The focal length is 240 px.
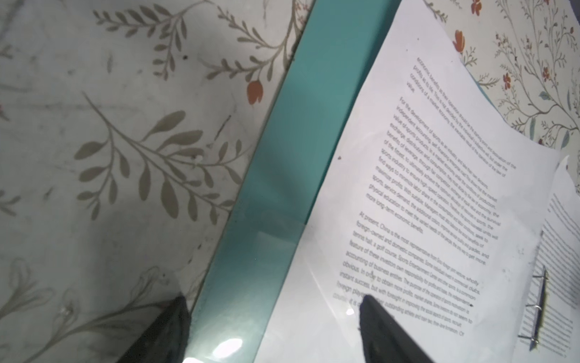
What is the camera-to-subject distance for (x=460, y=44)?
0.620 ft

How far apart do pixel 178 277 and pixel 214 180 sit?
0.039 metres

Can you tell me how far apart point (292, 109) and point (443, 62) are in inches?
5.17

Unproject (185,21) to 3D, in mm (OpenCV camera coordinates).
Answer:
(-42, -59, 91)

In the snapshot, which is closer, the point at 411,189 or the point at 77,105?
the point at 77,105

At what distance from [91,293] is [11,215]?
34 mm

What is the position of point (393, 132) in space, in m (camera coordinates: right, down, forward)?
(0.063, -0.028, 0.152)

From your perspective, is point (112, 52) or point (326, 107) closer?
point (112, 52)

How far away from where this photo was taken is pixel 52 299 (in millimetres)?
75

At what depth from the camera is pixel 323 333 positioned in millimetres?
133

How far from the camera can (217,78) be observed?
0.098 meters

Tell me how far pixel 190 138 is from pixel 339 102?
0.262 feet

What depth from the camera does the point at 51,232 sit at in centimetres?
7.4

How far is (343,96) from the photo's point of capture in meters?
0.132

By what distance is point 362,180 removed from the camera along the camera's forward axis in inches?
5.57

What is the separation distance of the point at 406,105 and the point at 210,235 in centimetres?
14.0

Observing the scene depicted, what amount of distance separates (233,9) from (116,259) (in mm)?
105

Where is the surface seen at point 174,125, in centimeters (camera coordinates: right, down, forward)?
(-4.6, -2.1, 9.1)

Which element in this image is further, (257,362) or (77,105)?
(257,362)

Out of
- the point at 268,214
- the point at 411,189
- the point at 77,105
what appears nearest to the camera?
the point at 77,105

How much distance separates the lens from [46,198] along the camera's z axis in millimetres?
72

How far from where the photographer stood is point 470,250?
199 mm

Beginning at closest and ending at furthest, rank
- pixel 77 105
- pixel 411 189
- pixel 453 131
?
1. pixel 77 105
2. pixel 411 189
3. pixel 453 131
